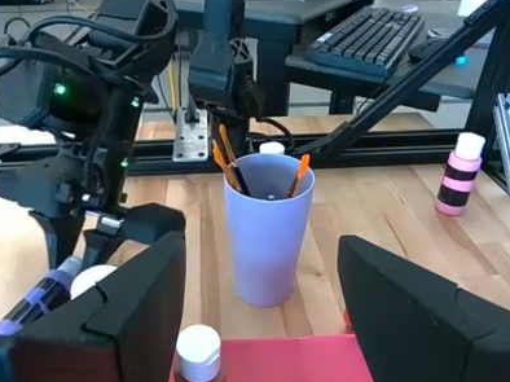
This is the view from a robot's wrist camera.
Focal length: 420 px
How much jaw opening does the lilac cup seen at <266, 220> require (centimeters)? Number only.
6.6
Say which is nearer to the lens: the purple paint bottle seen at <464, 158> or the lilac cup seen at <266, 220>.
lilac cup
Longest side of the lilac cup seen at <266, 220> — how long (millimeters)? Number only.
143
